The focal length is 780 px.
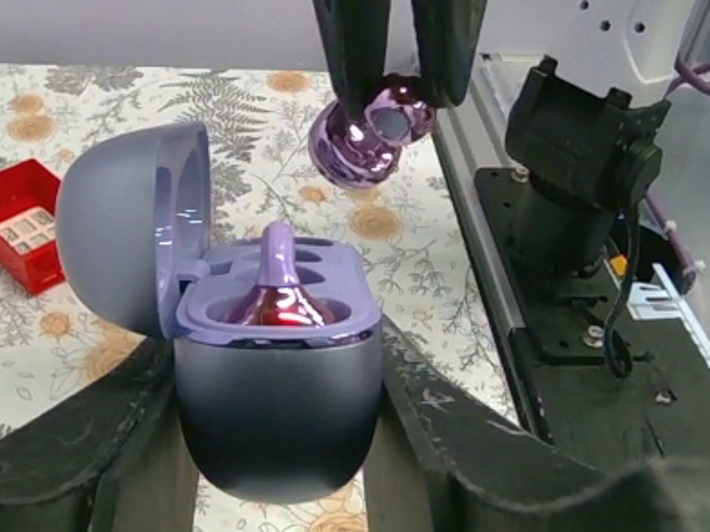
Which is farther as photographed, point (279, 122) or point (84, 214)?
point (279, 122)

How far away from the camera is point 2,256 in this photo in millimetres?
503

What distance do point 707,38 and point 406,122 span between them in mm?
765

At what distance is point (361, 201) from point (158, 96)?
0.749ft

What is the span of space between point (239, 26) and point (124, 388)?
70.4cm

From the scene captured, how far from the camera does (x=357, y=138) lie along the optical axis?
5.52 inches

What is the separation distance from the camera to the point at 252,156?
0.637 m

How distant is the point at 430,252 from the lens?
0.572 meters

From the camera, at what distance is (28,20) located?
2.364 ft

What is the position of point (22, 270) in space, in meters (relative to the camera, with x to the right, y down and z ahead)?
(-0.214, 0.003, 0.485)

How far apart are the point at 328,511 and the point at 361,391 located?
333 mm

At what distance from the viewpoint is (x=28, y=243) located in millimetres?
527

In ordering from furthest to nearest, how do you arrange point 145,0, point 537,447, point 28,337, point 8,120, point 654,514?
point 145,0 → point 8,120 → point 28,337 → point 537,447 → point 654,514

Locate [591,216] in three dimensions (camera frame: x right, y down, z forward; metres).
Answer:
(0.151, -0.033, 0.516)

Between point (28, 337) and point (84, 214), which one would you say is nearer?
point (84, 214)

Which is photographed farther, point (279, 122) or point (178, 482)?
point (279, 122)

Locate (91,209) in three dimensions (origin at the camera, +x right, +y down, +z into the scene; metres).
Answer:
(-0.033, -0.007, 0.096)

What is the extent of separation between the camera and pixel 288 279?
98mm

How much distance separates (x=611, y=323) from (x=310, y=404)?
452 millimetres

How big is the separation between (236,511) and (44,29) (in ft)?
1.772

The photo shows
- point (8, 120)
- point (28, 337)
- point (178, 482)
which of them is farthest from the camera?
point (8, 120)

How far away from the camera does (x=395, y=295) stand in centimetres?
53.4

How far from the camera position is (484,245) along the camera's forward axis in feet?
1.875
